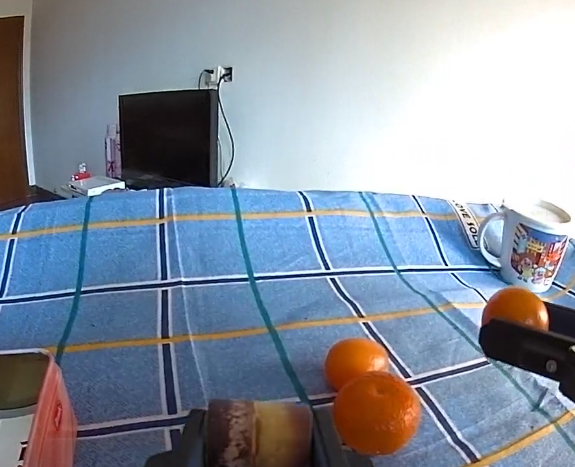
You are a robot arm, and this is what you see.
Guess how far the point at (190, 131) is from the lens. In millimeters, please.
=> Estimated at 1646 millimeters.
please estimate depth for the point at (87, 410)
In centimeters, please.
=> Depth: 18.9 centimeters.
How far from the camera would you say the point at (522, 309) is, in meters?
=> The depth is 0.154 meters.
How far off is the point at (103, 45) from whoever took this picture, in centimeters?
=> Close to 229.7 centimeters.
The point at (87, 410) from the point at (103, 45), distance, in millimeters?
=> About 2779 millimeters.
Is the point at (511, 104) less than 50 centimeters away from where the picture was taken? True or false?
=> False
